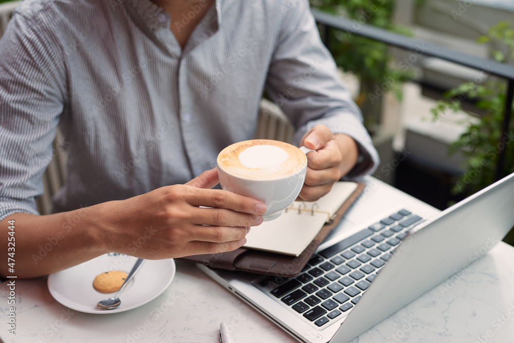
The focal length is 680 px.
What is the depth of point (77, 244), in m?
0.784
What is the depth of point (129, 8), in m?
0.949
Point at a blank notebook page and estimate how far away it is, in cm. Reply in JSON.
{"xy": [298, 223], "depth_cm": 87.7}
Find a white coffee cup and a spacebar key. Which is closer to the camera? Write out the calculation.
White coffee cup: at (263, 172), depth ≈ 71.7 cm
Spacebar key: at (346, 243), depth ≈ 87.9 cm
Comparison: 71.7 < 87.9
Closer to the camera: white coffee cup
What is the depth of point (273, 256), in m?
0.829
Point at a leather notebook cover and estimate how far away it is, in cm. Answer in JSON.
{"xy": [273, 258], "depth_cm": 82.6}
